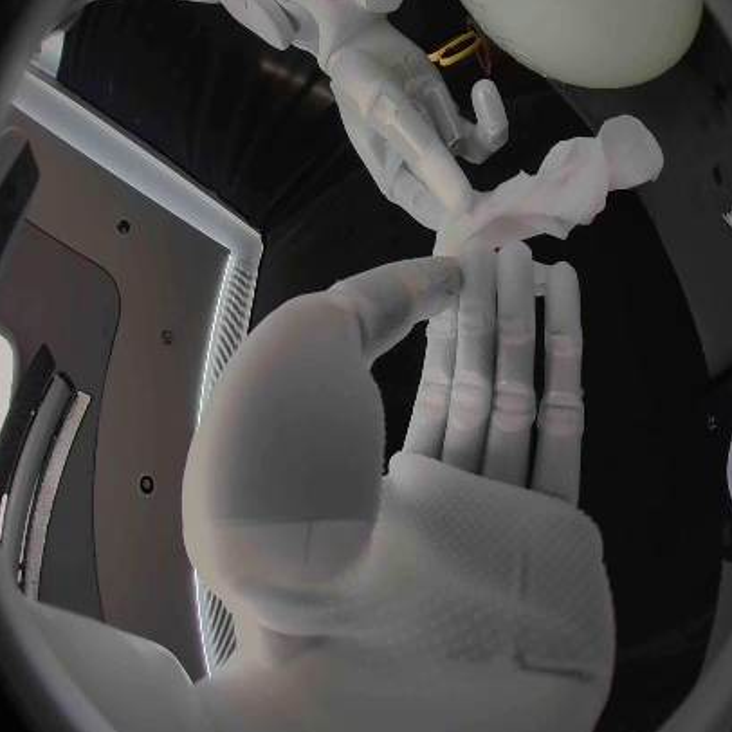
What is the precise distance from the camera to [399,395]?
0.694m

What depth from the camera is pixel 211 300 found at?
4.072 feet

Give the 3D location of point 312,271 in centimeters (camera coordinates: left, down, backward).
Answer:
(24.8, -34.4, -107.3)

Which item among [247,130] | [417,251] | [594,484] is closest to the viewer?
[594,484]

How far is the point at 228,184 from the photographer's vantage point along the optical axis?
3.925 feet

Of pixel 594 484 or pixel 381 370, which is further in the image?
pixel 381 370

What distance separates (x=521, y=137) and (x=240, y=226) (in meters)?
1.592

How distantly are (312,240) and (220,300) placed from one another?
642mm

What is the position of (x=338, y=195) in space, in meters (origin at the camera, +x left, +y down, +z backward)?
(0.147, -0.656, -1.064)

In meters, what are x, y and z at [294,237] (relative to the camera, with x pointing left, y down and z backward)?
(0.404, -0.563, -1.250)

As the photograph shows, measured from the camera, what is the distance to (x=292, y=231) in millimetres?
1273

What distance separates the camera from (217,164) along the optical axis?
1.065 metres

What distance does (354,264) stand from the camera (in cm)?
90.3

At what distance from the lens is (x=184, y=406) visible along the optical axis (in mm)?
1087

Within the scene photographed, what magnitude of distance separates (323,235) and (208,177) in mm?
858

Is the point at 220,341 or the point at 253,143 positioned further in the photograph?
the point at 220,341

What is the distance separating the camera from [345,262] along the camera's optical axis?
3.086ft

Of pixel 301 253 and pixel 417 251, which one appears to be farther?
pixel 301 253

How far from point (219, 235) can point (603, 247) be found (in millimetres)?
1780

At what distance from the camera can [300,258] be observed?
1.163m

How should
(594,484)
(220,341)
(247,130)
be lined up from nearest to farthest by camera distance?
(594,484), (247,130), (220,341)

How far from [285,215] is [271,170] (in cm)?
25.1

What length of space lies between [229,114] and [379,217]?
35.04 inches
